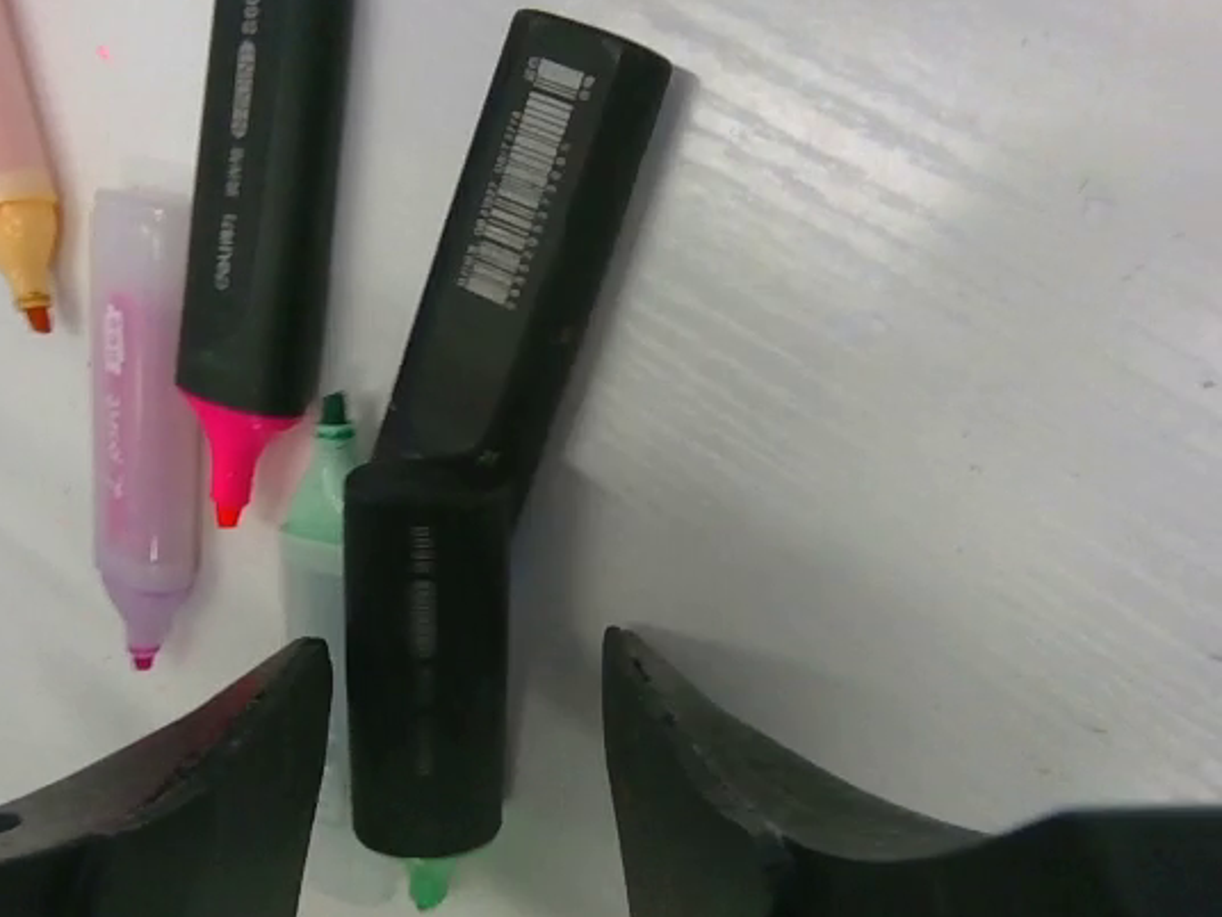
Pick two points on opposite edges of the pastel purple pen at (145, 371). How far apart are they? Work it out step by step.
Physical size ≈ 10.1 cm
Edges: (141, 189), (152, 663)
Size in pixels = sqrt((152 - 141)^2 + (663 - 189)^2) = 474 px
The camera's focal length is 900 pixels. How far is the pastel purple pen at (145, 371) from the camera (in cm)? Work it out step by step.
Distance = focal length * physical size / size in pixels = 900 * 10.1 / 474 = 19.2 cm
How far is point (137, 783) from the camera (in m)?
0.085
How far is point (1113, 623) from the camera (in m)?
0.111
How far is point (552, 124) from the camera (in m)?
0.118
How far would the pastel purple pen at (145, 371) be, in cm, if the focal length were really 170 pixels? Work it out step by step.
Distance = focal length * physical size / size in pixels = 170 * 10.1 / 474 = 3.6 cm
